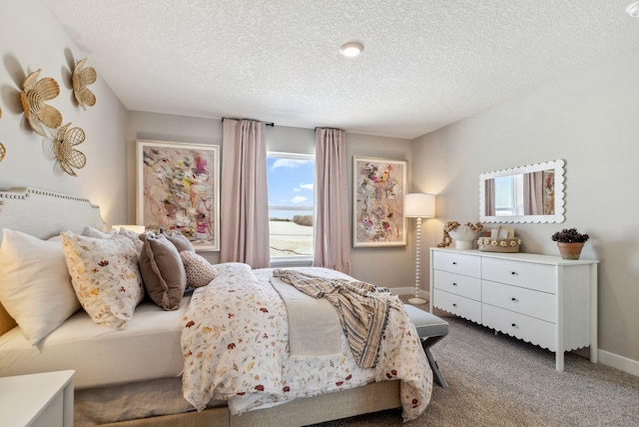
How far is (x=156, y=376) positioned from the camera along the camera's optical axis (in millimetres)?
1448

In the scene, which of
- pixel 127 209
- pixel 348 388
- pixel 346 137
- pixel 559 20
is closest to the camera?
pixel 348 388

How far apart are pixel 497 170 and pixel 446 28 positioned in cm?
194

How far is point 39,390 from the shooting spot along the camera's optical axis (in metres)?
1.04

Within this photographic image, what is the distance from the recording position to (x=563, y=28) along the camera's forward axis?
2123 mm

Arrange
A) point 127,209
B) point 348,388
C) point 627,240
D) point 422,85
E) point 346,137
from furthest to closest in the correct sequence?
point 346,137 > point 127,209 > point 422,85 > point 627,240 > point 348,388

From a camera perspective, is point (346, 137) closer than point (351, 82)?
No

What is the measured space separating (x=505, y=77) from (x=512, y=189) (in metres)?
1.15

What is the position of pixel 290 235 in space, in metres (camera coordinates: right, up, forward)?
(-0.43, -0.32, 4.55)

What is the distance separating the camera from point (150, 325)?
4.94 feet

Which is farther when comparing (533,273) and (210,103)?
(210,103)

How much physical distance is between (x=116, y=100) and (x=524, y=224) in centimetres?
449

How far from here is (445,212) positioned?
432cm

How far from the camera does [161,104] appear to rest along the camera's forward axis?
3598 mm

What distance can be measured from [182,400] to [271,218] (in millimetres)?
3074

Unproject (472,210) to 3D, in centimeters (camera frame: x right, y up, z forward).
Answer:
(190, 4, 387)

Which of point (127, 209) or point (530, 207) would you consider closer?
point (530, 207)

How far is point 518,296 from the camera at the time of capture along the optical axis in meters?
2.73

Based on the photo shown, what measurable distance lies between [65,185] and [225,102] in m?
1.84

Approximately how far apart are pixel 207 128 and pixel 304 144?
1.31 m

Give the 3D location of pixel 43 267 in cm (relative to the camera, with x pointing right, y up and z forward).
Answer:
(-126, -25, 142)

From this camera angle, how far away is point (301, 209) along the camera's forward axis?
4566mm

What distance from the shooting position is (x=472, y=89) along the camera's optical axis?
3.12 meters
